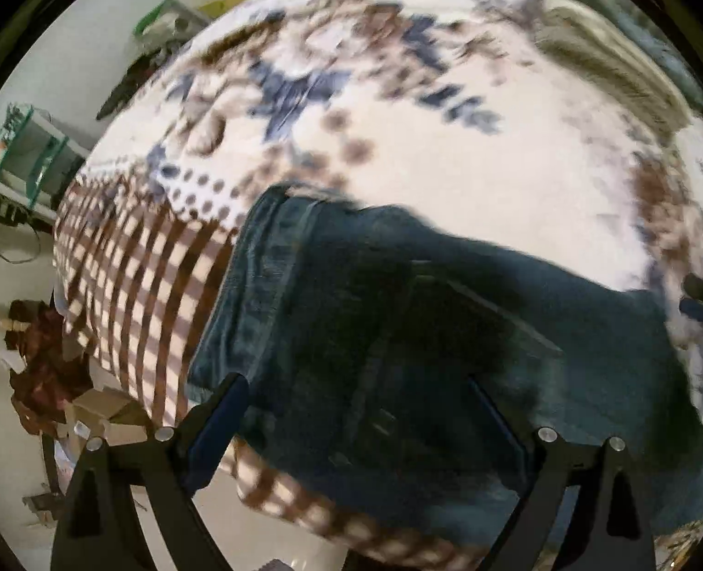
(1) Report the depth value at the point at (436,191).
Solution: about 16.6 cm
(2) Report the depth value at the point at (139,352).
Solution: about 17.7 cm
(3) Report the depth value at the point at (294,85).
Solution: about 20.3 cm
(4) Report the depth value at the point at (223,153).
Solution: about 19.3 cm
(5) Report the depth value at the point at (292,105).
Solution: about 19.6 cm
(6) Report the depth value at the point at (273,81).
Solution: about 20.8 cm
